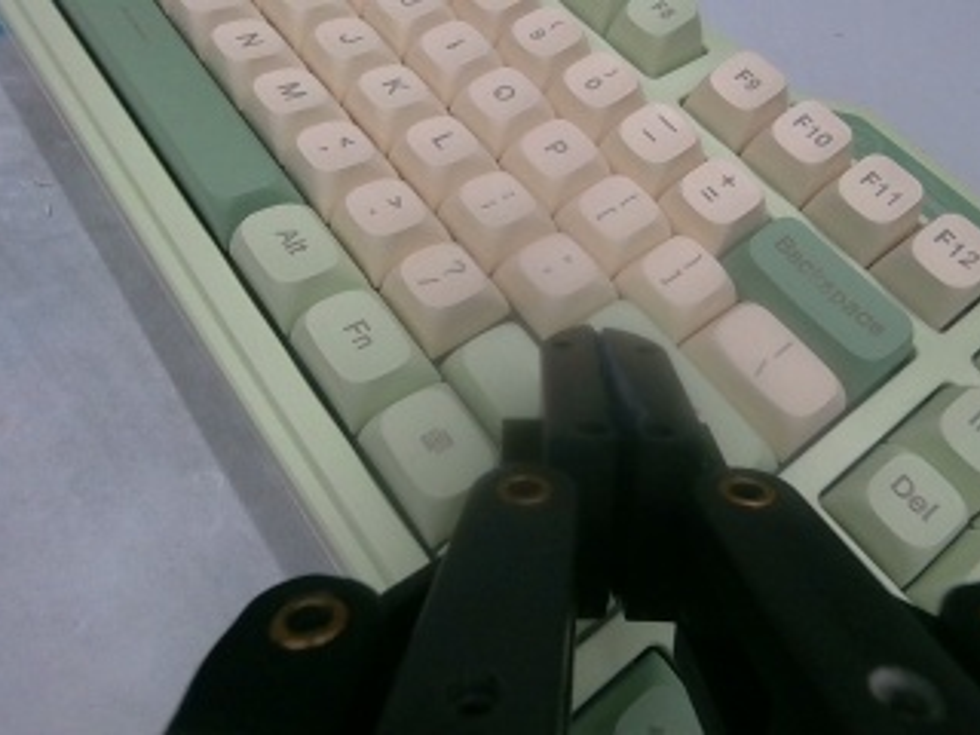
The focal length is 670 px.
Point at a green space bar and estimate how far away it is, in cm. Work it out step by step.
Position in the image: (228, 176)
Edges: (143, 127), (213, 79)
Apparent span = √((213 - 143)² + (127 - 79)²) = 85 px
True span ≈ 1.7 cm
Depth = focal length · true span / apparent span = 670 · 1.7 / 85 = 13.4 cm
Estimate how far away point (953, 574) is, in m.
0.105
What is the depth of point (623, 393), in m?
0.084
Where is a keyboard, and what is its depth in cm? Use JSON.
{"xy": [430, 179], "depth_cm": 13.2}
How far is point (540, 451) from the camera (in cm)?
8.5
